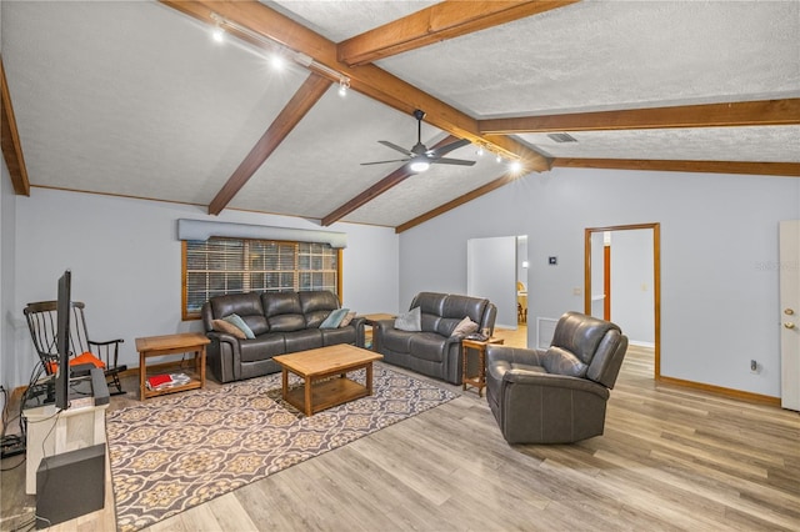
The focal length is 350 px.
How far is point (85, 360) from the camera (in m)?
3.704
